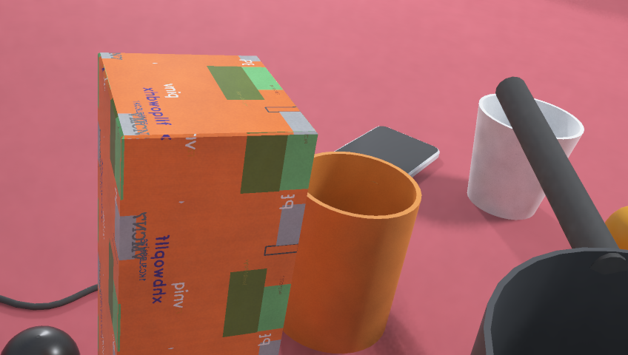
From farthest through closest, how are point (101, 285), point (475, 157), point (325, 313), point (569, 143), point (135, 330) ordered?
point (475, 157) → point (569, 143) → point (325, 313) → point (101, 285) → point (135, 330)

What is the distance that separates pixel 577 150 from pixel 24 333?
615 millimetres

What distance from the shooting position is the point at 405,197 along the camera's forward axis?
16.37 inches

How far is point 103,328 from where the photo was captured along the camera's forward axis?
0.962ft

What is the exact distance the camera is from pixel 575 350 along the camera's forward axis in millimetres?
379

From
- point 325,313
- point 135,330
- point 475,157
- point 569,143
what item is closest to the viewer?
point 135,330

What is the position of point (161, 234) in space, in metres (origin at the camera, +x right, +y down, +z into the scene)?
(-0.051, 0.019, 0.223)

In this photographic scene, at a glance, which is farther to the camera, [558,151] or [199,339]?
[558,151]

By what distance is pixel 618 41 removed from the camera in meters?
1.219

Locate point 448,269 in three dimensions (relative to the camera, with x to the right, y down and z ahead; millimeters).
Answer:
(103, 70, 510)

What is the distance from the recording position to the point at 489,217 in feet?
1.934

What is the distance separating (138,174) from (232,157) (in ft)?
0.098

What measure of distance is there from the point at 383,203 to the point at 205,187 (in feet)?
0.755

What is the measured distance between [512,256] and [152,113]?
39.6cm

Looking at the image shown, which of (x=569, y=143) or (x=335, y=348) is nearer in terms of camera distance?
(x=335, y=348)

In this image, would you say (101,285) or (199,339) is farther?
(101,285)

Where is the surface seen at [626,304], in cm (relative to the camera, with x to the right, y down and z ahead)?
(17.0, 6.9, 36.3)

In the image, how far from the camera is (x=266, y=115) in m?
0.229

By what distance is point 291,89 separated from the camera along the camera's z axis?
774mm

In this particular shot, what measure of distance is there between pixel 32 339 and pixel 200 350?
0.122 metres

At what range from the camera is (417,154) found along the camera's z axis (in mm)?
657

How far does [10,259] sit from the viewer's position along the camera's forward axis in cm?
44.0

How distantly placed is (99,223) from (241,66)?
0.091 metres
